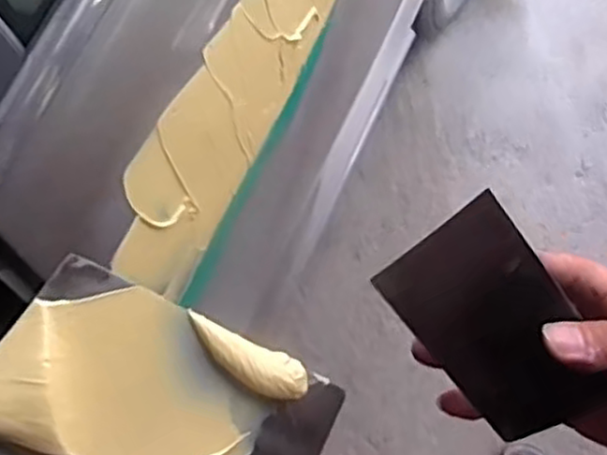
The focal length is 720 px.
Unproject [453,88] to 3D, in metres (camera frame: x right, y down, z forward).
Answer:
(0.327, -0.300, 1.539)

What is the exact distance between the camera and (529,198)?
1467 mm

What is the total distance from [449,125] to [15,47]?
118.0cm

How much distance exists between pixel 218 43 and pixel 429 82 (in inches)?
43.49

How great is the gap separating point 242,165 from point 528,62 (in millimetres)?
1173

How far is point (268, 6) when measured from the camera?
0.543 meters

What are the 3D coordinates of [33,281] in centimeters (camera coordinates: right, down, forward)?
(-16.2, 3.3, 45.7)

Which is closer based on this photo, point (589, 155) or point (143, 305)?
point (143, 305)

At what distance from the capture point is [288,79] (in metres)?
0.583

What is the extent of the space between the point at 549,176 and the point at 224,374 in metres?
1.313

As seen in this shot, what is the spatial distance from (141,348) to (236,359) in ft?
0.115

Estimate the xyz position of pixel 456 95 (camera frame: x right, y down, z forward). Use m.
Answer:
(0.332, -0.286, 1.535)

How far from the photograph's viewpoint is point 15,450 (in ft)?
0.820

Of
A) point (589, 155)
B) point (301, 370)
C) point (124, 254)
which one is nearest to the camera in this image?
point (301, 370)

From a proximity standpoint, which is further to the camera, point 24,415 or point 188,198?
point 188,198

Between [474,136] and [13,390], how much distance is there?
136.5 cm

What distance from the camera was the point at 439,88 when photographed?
5.068 feet

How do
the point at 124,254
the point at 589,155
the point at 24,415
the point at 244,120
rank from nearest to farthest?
the point at 24,415
the point at 124,254
the point at 244,120
the point at 589,155

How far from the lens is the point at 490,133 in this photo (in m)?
1.506

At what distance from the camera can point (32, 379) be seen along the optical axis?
24.7 centimetres

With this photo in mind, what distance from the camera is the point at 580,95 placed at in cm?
151.1

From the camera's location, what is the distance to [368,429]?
129.7cm

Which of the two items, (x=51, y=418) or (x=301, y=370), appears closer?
(x=51, y=418)
